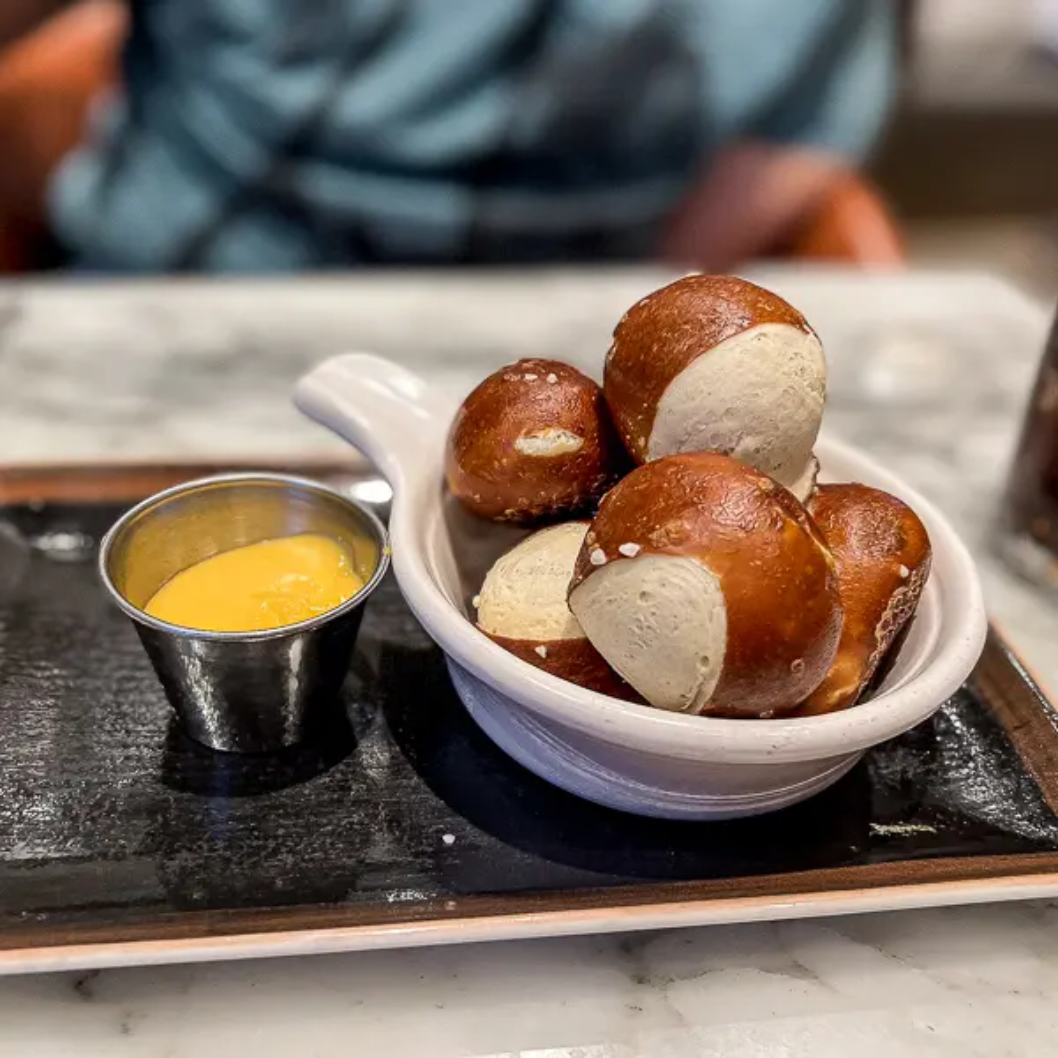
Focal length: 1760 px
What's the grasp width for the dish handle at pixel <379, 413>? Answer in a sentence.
To fit around the dish handle at pixel <379, 413>, the fingers should spread 23 mm.

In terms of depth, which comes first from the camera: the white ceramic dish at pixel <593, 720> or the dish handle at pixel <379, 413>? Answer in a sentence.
Of the two, the white ceramic dish at pixel <593, 720> and the dish handle at pixel <379, 413>, the one nearest the camera is the white ceramic dish.

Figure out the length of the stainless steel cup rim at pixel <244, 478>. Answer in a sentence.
The estimate for the length of the stainless steel cup rim at pixel <244, 478> is 66 mm.

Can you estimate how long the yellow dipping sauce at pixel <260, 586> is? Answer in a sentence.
Judging from the image, the yellow dipping sauce at pixel <260, 586> is about 49 mm long.

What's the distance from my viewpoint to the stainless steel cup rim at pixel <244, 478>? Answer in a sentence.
The distance between the lens and the stainless steel cup rim at pixel <244, 478> is 430 mm.

